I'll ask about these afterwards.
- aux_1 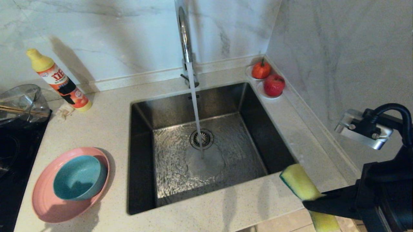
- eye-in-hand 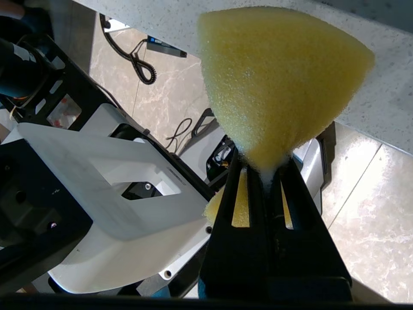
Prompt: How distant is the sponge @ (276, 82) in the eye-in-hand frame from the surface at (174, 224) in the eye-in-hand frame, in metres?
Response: 0.249

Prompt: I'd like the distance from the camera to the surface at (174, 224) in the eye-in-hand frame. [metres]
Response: 0.312

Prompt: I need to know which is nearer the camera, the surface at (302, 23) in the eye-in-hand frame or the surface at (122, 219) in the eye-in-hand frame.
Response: surface at (302, 23) in the eye-in-hand frame

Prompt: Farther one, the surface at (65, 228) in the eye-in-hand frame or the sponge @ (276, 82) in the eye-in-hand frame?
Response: surface at (65, 228) in the eye-in-hand frame

